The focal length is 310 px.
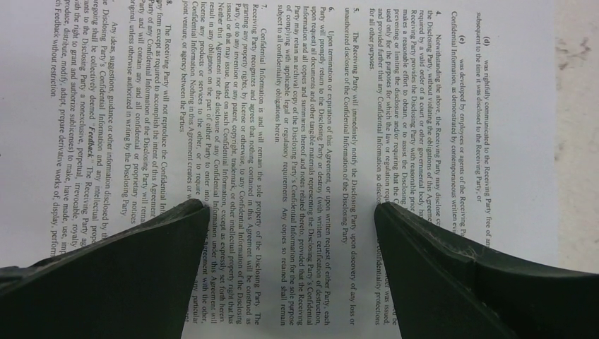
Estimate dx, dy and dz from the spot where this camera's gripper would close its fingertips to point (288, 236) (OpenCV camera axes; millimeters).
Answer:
(-1, 15, 1)

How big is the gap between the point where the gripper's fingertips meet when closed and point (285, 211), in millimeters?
4

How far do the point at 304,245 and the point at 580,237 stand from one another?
5.54 inches

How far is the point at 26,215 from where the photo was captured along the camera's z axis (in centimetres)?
14.8

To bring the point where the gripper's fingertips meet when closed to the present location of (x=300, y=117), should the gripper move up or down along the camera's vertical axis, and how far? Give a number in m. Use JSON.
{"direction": "up", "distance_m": 0.044}

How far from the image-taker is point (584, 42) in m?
0.159

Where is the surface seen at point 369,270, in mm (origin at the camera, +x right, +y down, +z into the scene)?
(36, 50, 151)

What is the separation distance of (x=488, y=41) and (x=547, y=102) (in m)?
0.044

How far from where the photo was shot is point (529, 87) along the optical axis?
15.7 centimetres

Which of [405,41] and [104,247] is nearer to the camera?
[104,247]

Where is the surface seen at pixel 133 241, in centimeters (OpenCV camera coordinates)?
(-4.7, 2.1, 8.8)

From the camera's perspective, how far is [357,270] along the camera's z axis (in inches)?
5.94

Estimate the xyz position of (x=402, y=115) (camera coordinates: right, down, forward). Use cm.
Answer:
(5.3, -2.7, 15.5)

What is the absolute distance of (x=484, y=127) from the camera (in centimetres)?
15.5

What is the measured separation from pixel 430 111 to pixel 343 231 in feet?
0.246

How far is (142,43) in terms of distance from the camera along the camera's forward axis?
0.497 ft

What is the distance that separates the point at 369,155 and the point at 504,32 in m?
0.097

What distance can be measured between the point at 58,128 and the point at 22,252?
6.2 centimetres

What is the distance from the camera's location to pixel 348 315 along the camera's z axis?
0.492 feet

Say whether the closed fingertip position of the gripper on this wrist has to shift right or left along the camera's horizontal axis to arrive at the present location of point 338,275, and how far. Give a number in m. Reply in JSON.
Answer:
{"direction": "right", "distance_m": 0.023}

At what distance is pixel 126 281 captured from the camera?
8.0cm

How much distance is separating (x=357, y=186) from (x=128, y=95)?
4.80 inches

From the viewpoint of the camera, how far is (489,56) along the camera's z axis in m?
0.157

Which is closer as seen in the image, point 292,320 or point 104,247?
point 104,247
